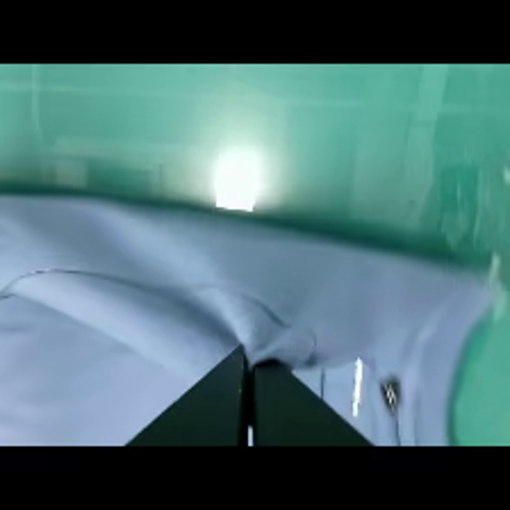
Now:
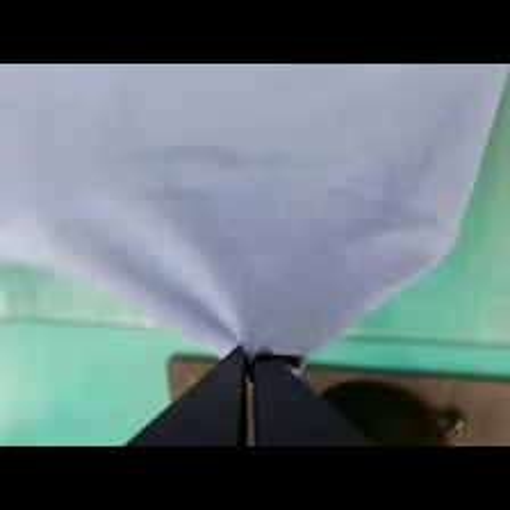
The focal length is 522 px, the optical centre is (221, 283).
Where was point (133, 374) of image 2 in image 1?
out of view
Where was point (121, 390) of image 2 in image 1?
out of view
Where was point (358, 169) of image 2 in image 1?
out of view
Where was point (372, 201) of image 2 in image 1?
out of view
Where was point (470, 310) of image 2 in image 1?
out of view
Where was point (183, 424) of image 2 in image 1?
on the gripper
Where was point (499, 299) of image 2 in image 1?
out of view
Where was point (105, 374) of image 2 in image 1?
out of view
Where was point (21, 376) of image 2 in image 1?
out of view
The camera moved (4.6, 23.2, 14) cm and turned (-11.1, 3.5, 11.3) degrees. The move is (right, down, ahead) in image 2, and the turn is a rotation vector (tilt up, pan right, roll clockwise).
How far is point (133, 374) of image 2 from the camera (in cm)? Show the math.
Same point in image 1: out of view, so can't triangulate
Depth by eye ≈ 38.3 cm
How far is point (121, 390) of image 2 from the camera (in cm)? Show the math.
Same point in image 1: out of view, so can't triangulate
Depth by eye ≈ 39.2 cm
